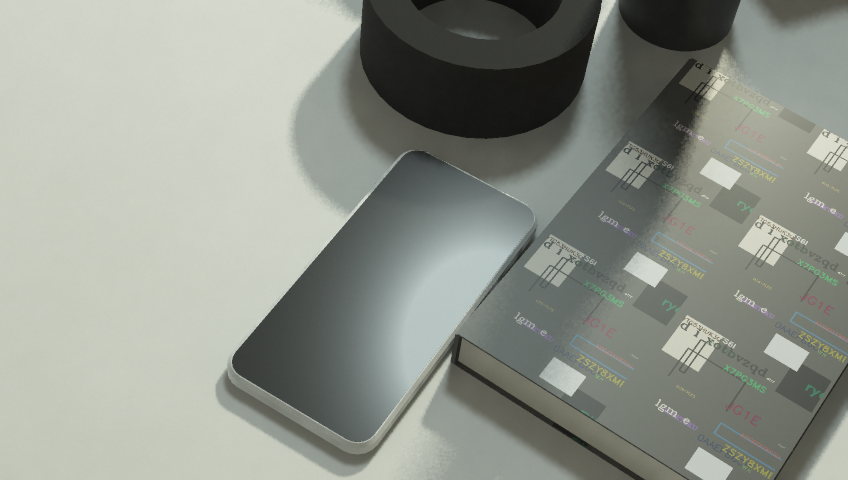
Q: How far off is point (591, 1) from whoever took this picture?
A: 718 mm
Q: Give me the depth of the phone at (382, 301).
A: 654 mm
Q: Less than 900 mm between the lens and point (401, 312)?
A: yes
Q: distance camera point (171, 157)
A: 703 mm
